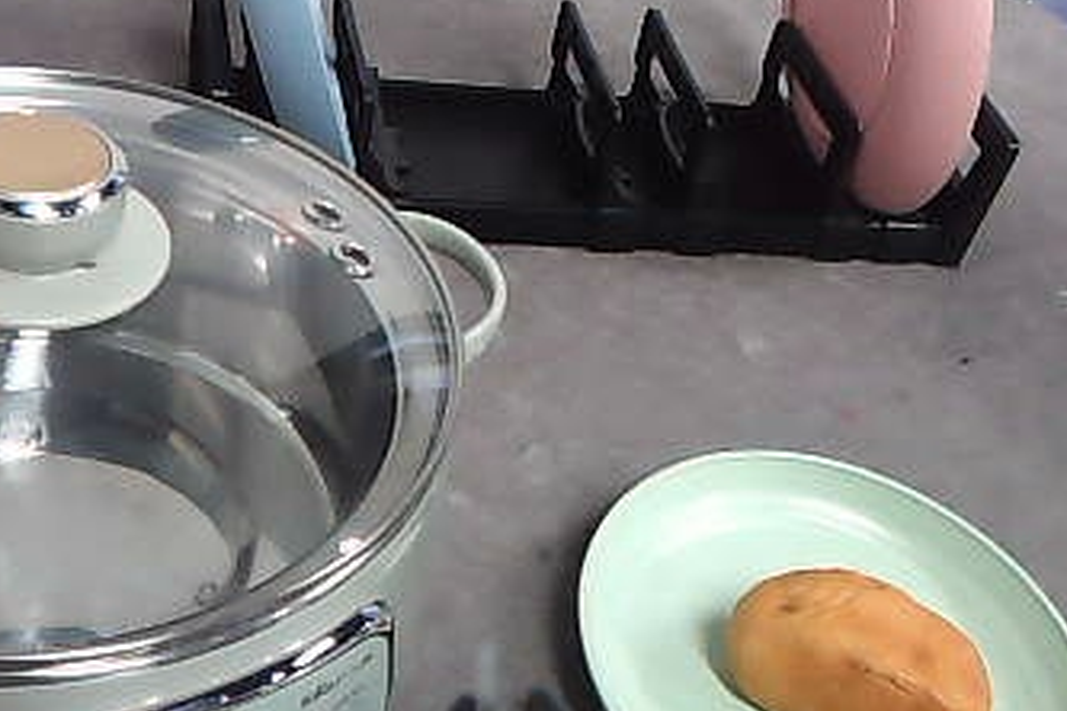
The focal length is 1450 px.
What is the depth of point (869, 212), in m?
0.763
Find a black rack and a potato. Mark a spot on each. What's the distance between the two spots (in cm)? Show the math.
Black rack: at (578, 164), depth ≈ 76.8 cm
Potato: at (841, 651), depth ≈ 50.6 cm
Difference across the image ≈ 22.5 cm
Depth difference = 76.8 - 50.6 = 26.2 cm
Straight-line distance = sqrt(difference across the image^2 + depth difference^2) = sqrt(22.5^2 + 26.2^2) = 34.5 cm
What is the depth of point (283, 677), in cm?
36.8
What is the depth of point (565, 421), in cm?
63.9
